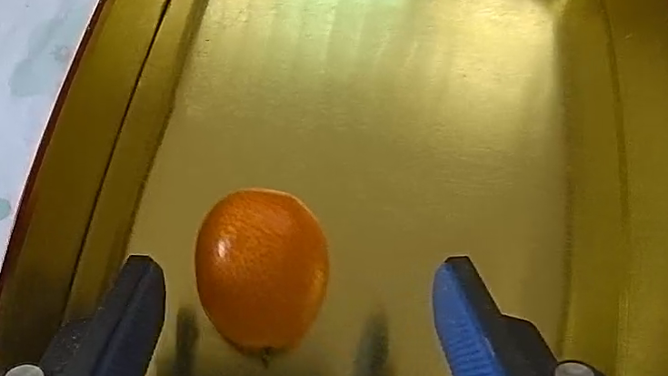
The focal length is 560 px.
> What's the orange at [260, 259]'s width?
approx. 3.2 cm
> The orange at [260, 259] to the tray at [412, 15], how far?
approx. 11.7 cm
